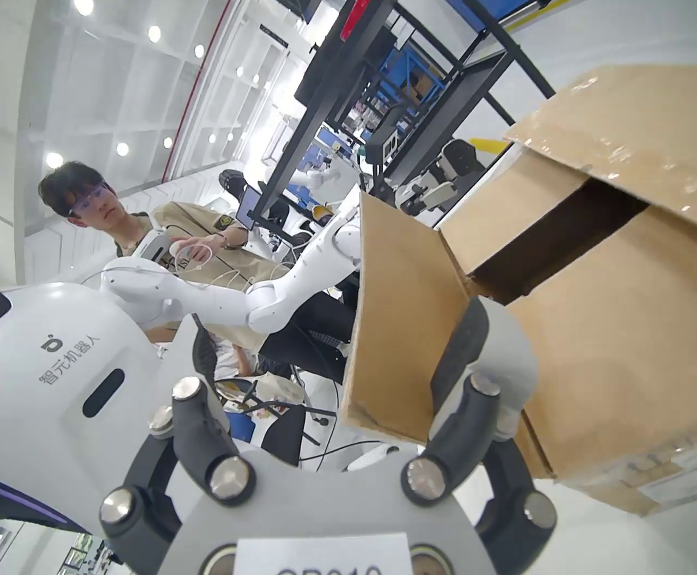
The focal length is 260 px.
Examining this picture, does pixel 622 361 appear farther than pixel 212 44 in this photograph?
No

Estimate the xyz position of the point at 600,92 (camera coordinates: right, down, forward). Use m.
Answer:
(0.233, -0.181, 0.205)

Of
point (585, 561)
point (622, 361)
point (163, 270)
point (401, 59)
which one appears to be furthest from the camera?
point (401, 59)

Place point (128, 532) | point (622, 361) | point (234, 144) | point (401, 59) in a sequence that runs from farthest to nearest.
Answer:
point (234, 144) > point (401, 59) > point (622, 361) > point (128, 532)

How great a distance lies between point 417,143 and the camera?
2.839ft

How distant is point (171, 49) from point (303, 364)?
5.29 m

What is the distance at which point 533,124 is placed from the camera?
0.845 feet

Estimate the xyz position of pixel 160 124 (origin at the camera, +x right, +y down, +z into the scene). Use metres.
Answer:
(-3.170, -2.998, 4.416)

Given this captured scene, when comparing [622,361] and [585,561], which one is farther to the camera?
[585,561]

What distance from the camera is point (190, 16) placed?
3492 mm

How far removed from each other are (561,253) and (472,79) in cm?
77.4

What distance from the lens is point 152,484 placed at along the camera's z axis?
7.2 cm

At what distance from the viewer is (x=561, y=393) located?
14.4cm

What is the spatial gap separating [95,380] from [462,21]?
427.9 centimetres

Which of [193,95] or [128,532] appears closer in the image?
[128,532]

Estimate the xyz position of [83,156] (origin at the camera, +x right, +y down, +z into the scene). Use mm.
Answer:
(-3647, -1972, 3482)

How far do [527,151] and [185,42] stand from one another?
18.806ft

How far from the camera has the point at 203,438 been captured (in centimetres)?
6.7

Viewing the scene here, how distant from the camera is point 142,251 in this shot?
0.87 m

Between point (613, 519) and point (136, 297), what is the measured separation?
743 millimetres

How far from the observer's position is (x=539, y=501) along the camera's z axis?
0.208 ft

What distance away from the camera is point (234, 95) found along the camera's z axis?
486.3cm

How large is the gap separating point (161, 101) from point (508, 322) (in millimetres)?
5980
